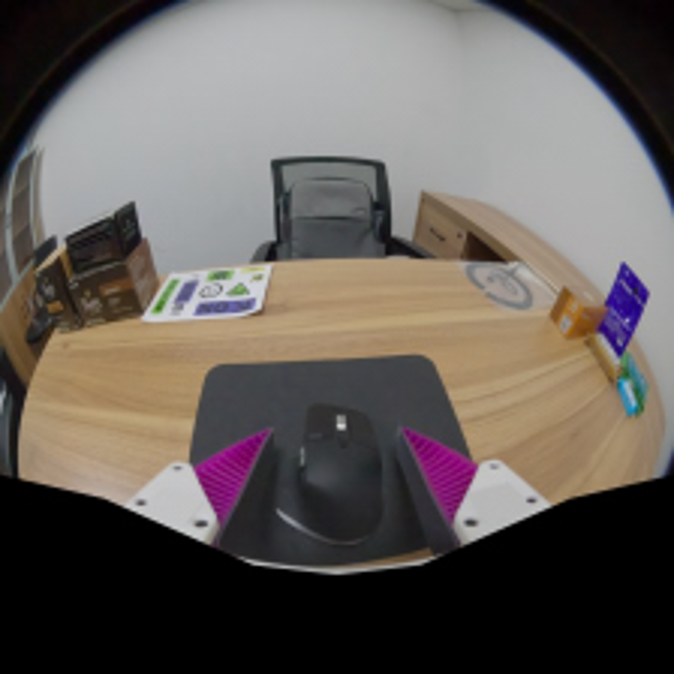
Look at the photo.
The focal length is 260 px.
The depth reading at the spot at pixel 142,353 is 11 inches.
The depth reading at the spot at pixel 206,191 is 48 inches.
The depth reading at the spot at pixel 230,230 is 55 inches.
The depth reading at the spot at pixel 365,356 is 12 inches.
